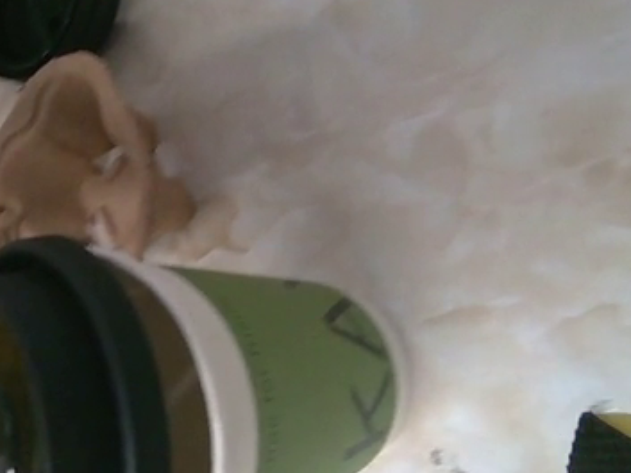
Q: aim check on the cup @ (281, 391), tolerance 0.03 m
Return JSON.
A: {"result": false}
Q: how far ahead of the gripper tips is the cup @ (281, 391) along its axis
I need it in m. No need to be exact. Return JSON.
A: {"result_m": 0.06}
